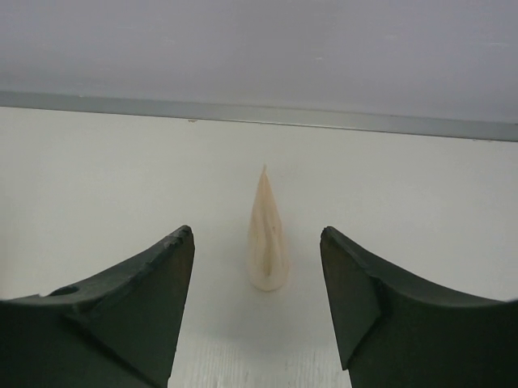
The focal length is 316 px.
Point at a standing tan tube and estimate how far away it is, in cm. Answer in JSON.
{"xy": [267, 243], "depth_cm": 27.9}
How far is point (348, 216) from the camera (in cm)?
28.9
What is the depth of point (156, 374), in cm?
9.7
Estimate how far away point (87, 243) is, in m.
0.285
